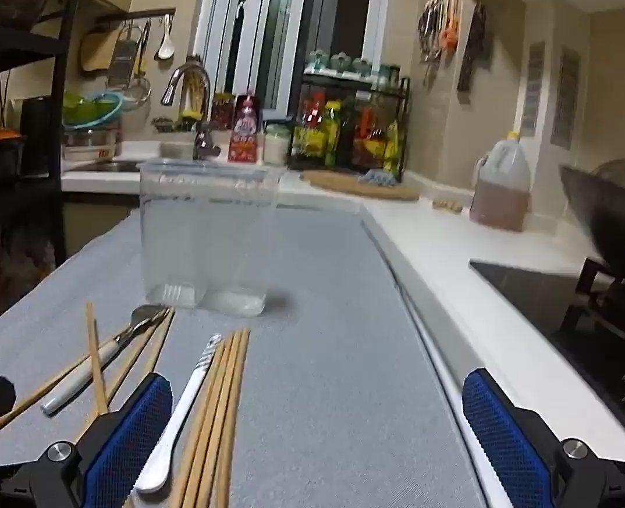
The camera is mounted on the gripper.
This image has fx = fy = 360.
(1) Is it the surface at (149,24) or the surface at (325,262) that's closer to the camera?
Options: the surface at (325,262) | the surface at (149,24)
Solution: the surface at (325,262)
(2) Depth to the surface at (235,276), please.
Options: 86 cm | 57 cm | 37 cm
Solution: 37 cm
(3) What depth would a depth sensor at the camera report for the surface at (84,362)?
Options: 12 cm | 24 cm
Solution: 24 cm
(4) Is the surface at (411,157) set back farther from the camera than the surface at (193,315)?
Options: No | Yes
Solution: Yes
